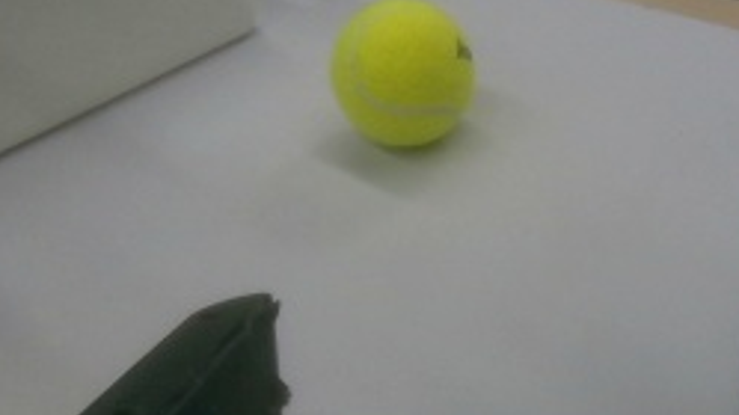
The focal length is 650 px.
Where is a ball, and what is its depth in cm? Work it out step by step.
Position in the image: (405, 72)
Edge pixels: (330, 72), (473, 72)
Size in pixels = 473 - 330 = 143 px
True size ≈ 6.3 cm
Distance from the camera = focal length * true size / size in pixels = 650 * 6.3 / 143 = 28.6 cm
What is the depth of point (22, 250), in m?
0.277
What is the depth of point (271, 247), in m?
0.273
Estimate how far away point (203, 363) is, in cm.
7.3
